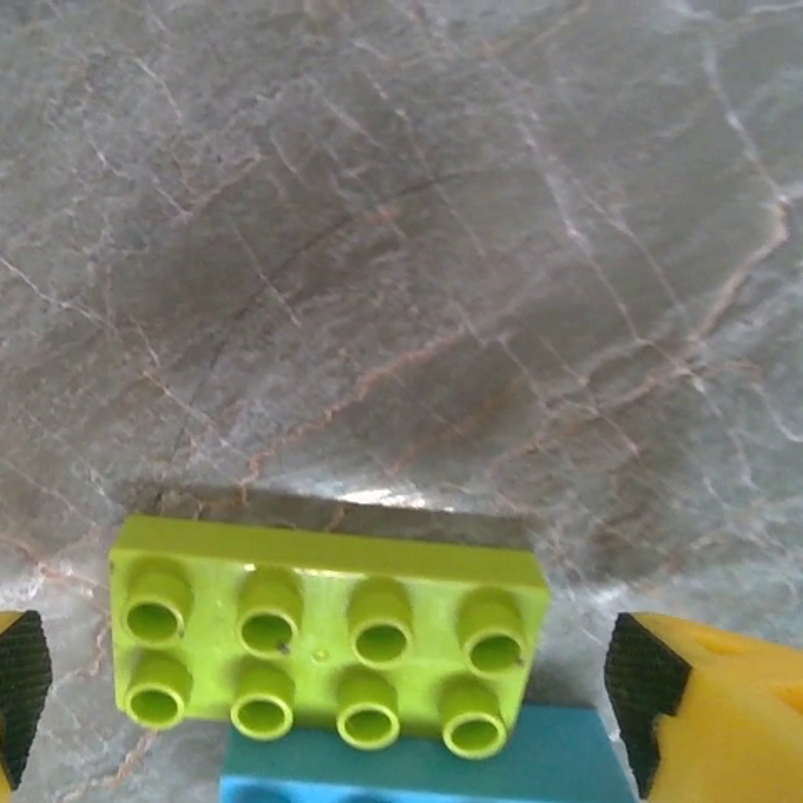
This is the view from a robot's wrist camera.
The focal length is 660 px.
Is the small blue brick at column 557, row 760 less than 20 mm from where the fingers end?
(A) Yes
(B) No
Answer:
B
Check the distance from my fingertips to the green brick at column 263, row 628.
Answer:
0.4 in.
